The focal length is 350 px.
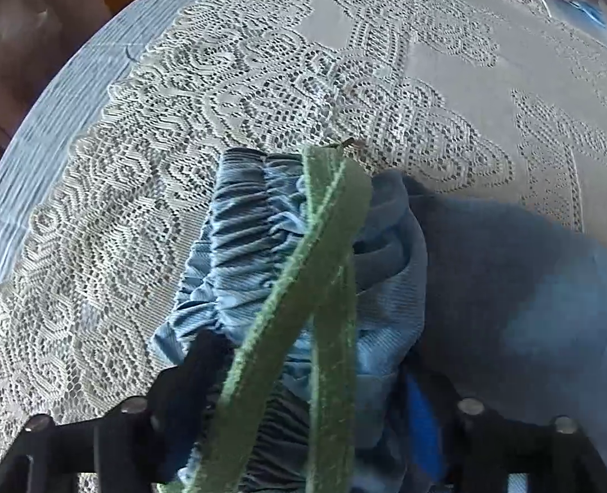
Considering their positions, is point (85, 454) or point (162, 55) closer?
point (85, 454)

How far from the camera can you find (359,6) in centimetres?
25.3

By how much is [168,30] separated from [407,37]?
0.214 m

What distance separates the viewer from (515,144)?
18.7 cm

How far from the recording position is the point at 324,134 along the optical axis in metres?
0.195

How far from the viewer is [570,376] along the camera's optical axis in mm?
128

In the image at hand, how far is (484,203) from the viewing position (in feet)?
0.559

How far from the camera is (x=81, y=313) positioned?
0.163m

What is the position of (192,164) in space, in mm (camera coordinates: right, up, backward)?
(-66, 49, -194)

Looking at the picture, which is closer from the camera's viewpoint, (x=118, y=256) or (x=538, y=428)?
(x=538, y=428)

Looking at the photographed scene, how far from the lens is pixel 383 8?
251 mm

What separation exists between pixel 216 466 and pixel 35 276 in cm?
18.1

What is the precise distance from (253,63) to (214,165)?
3.74 inches

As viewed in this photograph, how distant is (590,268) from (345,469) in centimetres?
17.8

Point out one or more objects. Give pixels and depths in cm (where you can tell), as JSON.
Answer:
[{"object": "waistband", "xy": [256, 230], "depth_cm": 10.5}, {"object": "lace tablecloth", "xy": [301, 95]}]

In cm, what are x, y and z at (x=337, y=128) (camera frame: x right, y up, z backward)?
(2.0, 7.0, -19.7)

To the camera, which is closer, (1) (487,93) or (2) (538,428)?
(2) (538,428)

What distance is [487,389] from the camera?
0.440 feet
